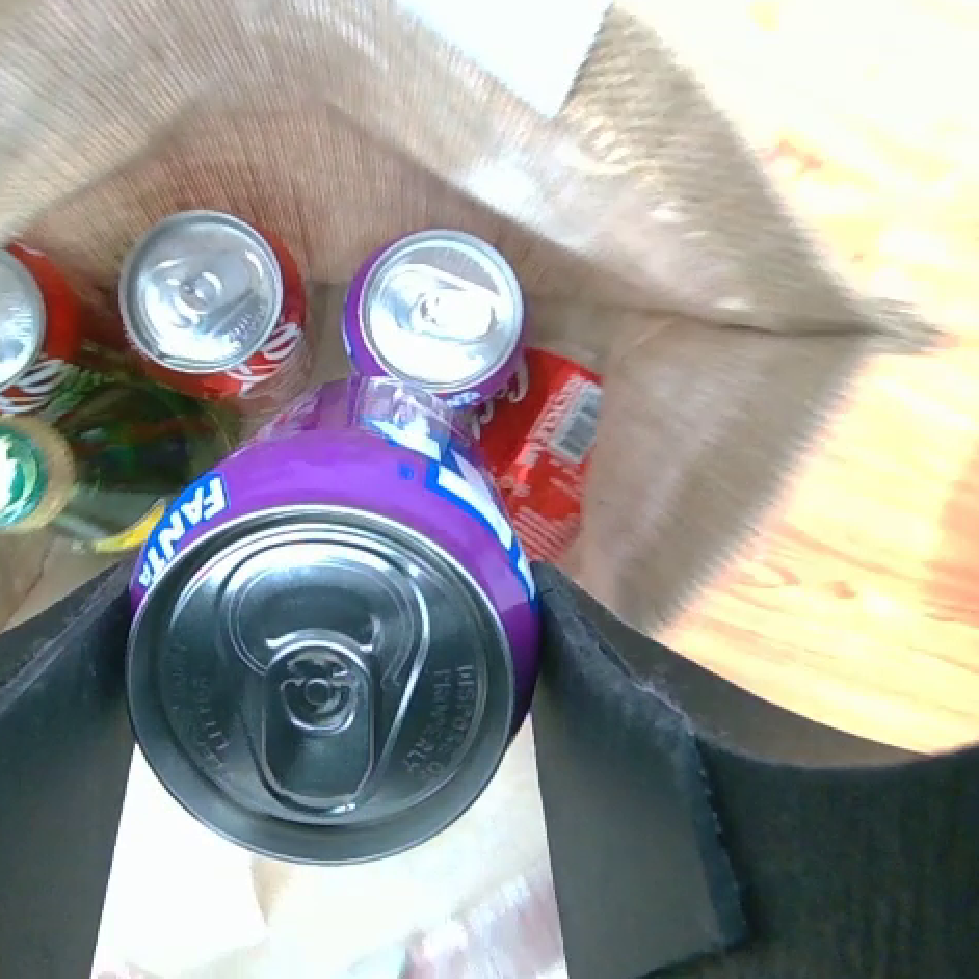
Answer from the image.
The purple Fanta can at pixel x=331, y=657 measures 6.2 cm across.
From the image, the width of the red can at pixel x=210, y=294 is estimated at 6.2 cm.
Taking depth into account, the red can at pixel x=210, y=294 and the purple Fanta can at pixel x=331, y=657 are 18.6 cm apart.
